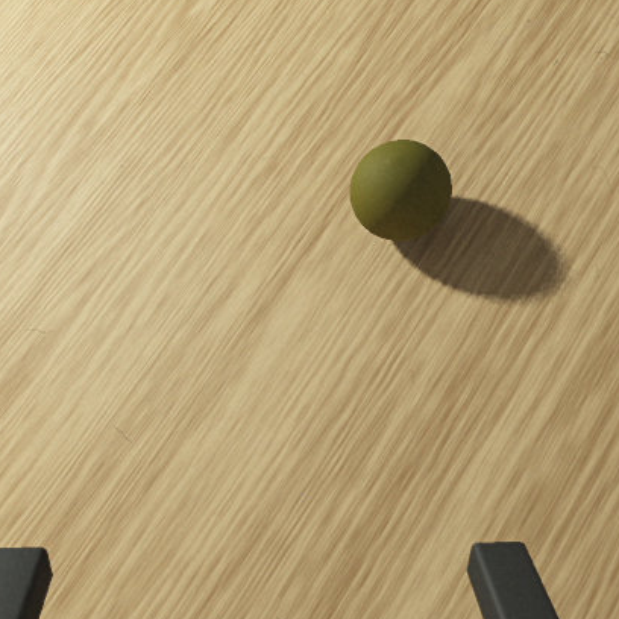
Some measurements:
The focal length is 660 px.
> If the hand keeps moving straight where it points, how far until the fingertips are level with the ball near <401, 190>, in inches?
6.4 in.
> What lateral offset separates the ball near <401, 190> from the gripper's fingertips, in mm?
Right by 58 mm.
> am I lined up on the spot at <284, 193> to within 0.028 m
Yep.
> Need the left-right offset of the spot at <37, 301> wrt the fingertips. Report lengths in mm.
Left by 115 mm.
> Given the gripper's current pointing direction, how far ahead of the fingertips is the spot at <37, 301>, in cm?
21.9 cm.
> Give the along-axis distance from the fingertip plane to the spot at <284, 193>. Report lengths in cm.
22.6 cm.
